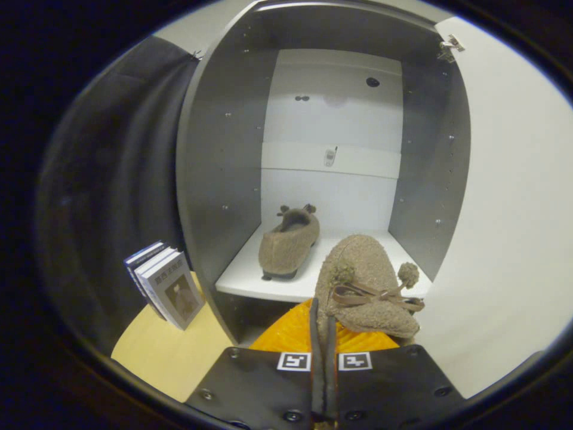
how far between the spot at pixel (325,252) and the spot at pixel (164,264)
Give it in millimeters. Reply in plain English. -> Approximately 398 millimetres.
The spot at pixel (164,264) — depth in millimeters? Reply in plain English. -> Around 413 millimetres.
Estimate depth: the spot at pixel (373,208). Give it in millimeters. Reply in plain English. -> Around 465 millimetres.
what is distance of the spot at pixel (458,208) to the camera
Give it in millimeters. Reply in plain English. -> The spot at pixel (458,208) sits about 193 millimetres away.
The spot at pixel (191,326) is how far from the camera in millimeters? Reply in plain English. -> Around 458 millimetres.
